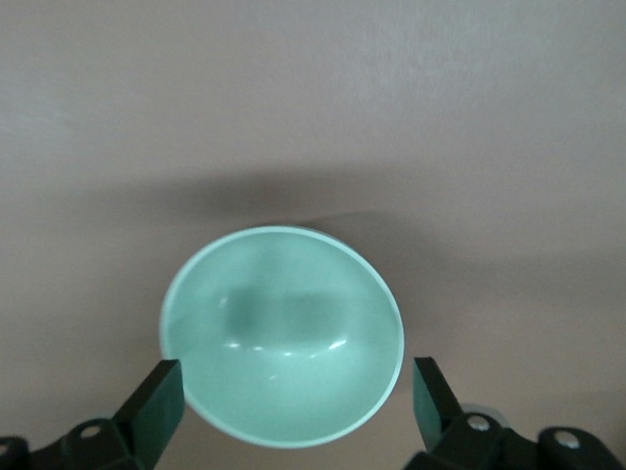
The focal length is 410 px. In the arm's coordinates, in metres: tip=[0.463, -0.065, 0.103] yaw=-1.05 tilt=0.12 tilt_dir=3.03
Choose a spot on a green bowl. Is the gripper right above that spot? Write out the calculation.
Green bowl: at (282, 323)
Spot straight below the gripper: (319, 274)
Gap right in the picture ≈ -0.025 m
Gap up in the picture ≈ -0.036 m
Picture right, in the arm's axes = (cos(yaw), sin(yaw)) = (cos(-1.05), sin(-1.05)) = (0.498, -0.867)
Picture up, in the arm's axes = (-sin(yaw), cos(yaw)) = (0.867, 0.498)
Move = gap right × picture right + gap up × picture up = -0.025 × (0.498, -0.867) + (-0.036) × (0.867, 0.498) = (-0.044, 0.004) m
Target = tip + move = (0.463, -0.065) + (-0.044, 0.004) = (0.419, -0.061) m
Length of the move = √((-0.044)² + 0.004²) = 0.044 m
Lined up (within 0.02 m)? 0.044 ≥ 0.02, so no
